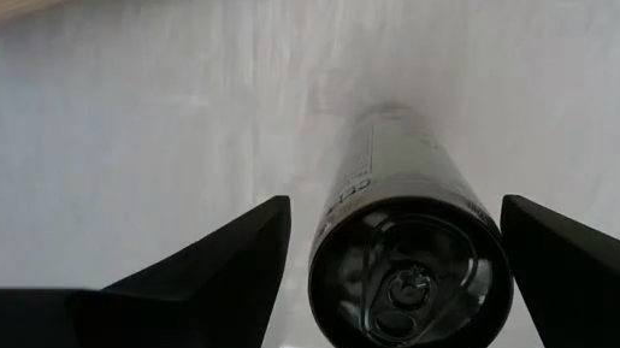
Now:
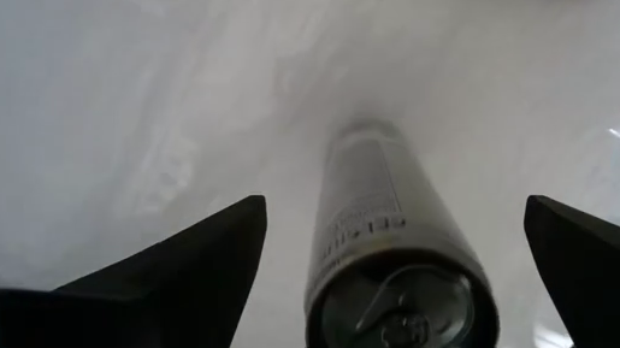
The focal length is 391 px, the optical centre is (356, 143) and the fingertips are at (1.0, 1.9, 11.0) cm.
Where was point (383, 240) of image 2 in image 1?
[350, 205]
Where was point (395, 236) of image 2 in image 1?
[360, 197]
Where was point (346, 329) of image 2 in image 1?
[348, 295]
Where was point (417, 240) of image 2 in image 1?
[381, 193]
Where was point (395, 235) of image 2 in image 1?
[360, 196]
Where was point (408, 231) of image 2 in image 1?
[373, 188]
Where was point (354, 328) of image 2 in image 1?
[356, 292]
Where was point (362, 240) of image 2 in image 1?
[335, 212]
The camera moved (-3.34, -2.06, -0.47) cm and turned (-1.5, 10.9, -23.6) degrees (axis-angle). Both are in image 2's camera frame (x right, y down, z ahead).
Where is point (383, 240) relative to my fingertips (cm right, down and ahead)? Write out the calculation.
In image 1: (350, 205)
Lens distortion: small
Without the rotation = (350, 205) rotated by (1.5, -10.9, 23.6) degrees = (254, 173)
Parallax in x = 254 - 383 = -129 px
Pixels from centre = 254 - 356 = -102 px
Depth = (focal length × move right - pixels from centre × move ahead) / parallax = (391 × (-3.34) - (-102) × (-0.47)) / (-129) = (-1305.94 - 47.94) / (-129) = -1353.88 / (-129) = 10.5 cm
Right of the camera = (x - centre x) × depth / focal length = (383 - 356) × 10.5 / 391 = 0.7 cm
Down from the camera = (y - centre y) × depth / focal length = (240 - 143) × 10.5 / 391 = 2.6 cm
Offset = (right, down, depth) - fingertips = (0.7, 2.6, 10.5) - (1.0, 1.9, 11.0) = (-0.3, 0.7, -0.5) cm
Would the fingertips close on that exact spot? yes
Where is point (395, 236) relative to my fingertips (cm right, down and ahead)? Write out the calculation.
In image 1: (360, 197)
Lens distortion: small
Without the rotation = (360, 197) rotated by (1.5, -10.9, 23.6) degrees = (267, 170)
Parallax in x = 267 - 395 = -128 px
Pixels from centre = 267 - 356 = -89 px
Depth = (focal length × move right - pixels from centre × move ahead) / parallax = (391 × (-3.34) - (-89) × (-0.47)) / (-128) = (-1305.94 - 41.83) / (-128) = -1347.77 / (-128) = 10.5 cm
Right of the camera = (x - centre x) × depth / focal length = (395 - 356) × 10.5 / 391 = 1.0 cm
Down from the camera = (y - centre y) × depth / focal length = (236 - 143) × 10.5 / 391 = 2.5 cm
Offset = (right, down, depth) - fingertips = (1.0, 2.5, 10.5) - (1.0, 1.9, 11.0) = (0.0, 0.6, -0.5) cm
Would the fingertips close on that exact spot? yes
